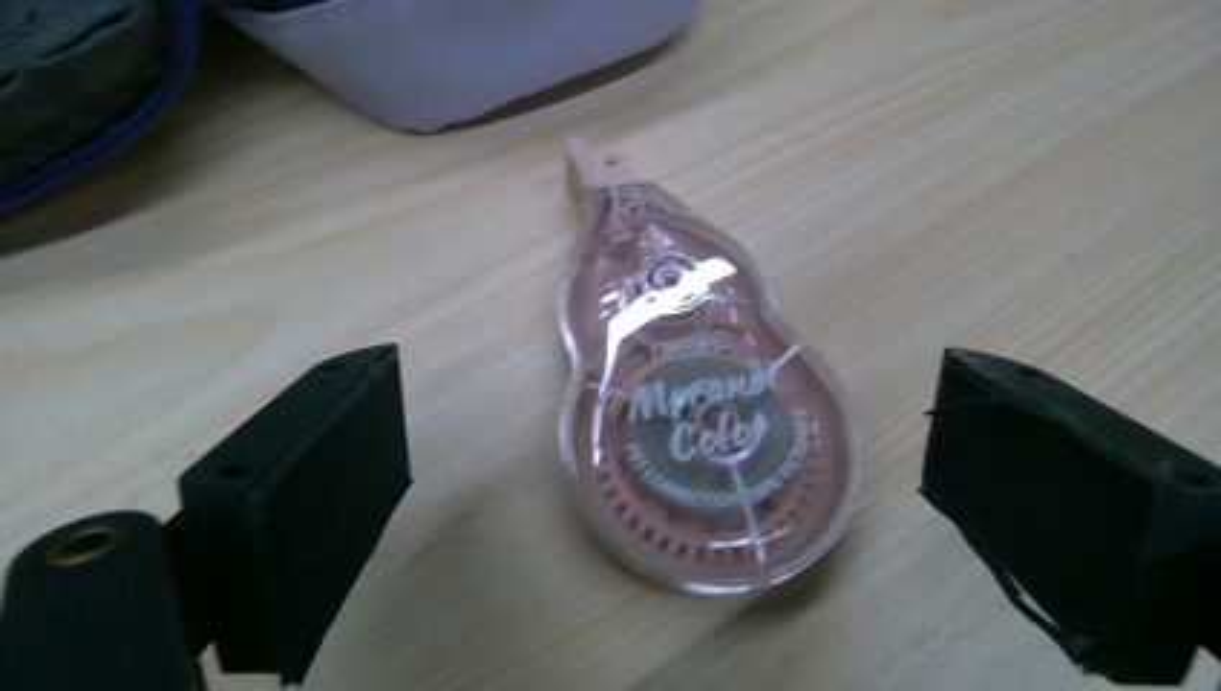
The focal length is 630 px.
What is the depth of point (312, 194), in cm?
14.2
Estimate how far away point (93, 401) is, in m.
0.12
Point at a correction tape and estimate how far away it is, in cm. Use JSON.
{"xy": [698, 418], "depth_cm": 11.0}
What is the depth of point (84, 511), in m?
0.11
